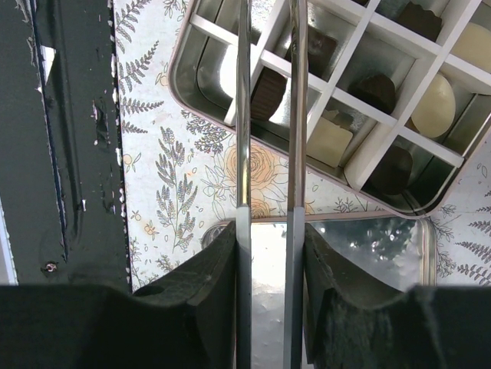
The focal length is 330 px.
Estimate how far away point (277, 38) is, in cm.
19.8
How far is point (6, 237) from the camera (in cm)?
31.0
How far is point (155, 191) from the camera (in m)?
0.279
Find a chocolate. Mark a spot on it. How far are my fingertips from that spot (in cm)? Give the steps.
Where the fingertips would meet: pixel (270, 229), depth ≈ 14.9 cm
Chocolate: pixel (374, 90), depth ≈ 20.6 cm
Ahead = object depth - fingertip depth = 20.6 - 14.9 = 5.7 cm
Right of the fingertips ≈ 6.4 cm
Down from the fingertips ≈ -7.9 cm
Total distance = sqrt(ahead^2 + right^2 + down^2) = sqrt(5.7^2 + 6.4^2 + (-7.9)^2) = 11.7 cm
